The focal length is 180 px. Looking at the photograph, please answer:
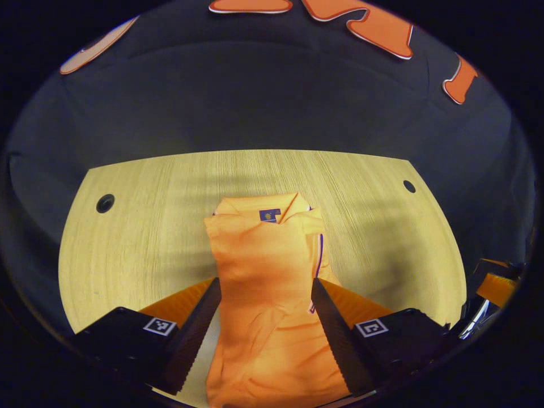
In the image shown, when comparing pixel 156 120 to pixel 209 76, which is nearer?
pixel 209 76

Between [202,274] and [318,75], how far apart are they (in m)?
0.461

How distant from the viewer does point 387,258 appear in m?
0.310

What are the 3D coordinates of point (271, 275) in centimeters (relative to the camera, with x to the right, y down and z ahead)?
(0.0, 12.0, 25.2)

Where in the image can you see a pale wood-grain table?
(158, 226)

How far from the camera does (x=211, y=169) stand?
392 millimetres

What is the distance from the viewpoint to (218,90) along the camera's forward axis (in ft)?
0.882

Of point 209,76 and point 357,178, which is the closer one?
point 209,76

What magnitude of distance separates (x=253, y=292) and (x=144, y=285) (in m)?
0.187

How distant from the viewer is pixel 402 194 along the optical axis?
0.435m

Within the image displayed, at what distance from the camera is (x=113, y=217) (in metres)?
0.282

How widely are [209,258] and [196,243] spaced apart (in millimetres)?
37

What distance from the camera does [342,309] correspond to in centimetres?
9.0

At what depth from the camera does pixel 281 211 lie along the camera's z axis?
1.077ft

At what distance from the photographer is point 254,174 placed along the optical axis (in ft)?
1.313

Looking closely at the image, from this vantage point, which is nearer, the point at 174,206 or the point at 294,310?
the point at 294,310

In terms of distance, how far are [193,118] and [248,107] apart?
0.397ft

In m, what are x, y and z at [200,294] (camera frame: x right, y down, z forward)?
(-0.052, 0.076, 0.110)
